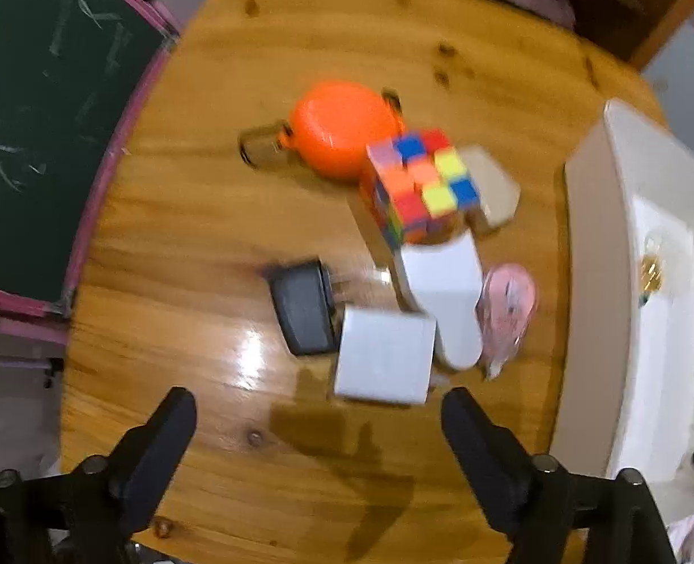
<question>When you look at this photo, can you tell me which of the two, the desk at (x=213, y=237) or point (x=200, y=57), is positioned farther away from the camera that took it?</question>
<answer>Point (x=200, y=57).</answer>
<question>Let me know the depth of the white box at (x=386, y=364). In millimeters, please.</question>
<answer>194 millimeters.</answer>
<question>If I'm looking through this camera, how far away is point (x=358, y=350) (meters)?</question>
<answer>0.194 meters.</answer>
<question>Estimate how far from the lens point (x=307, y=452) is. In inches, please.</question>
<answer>8.2 inches.</answer>
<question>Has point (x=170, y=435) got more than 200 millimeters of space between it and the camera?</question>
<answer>No.</answer>
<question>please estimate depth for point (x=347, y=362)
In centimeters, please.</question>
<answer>19.3 centimeters.</answer>
